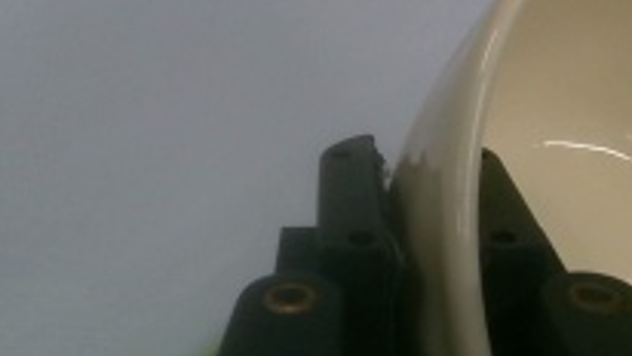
the spot at pixel [391, 29] distance from viewpoint (m):
0.198
d(the spot at pixel [391, 29], the spot at pixel [320, 56]) (m):
0.027
the spot at pixel [320, 56] camera distance (m):
0.185
viewer distance to the spot at pixel [351, 133] (m):
0.181
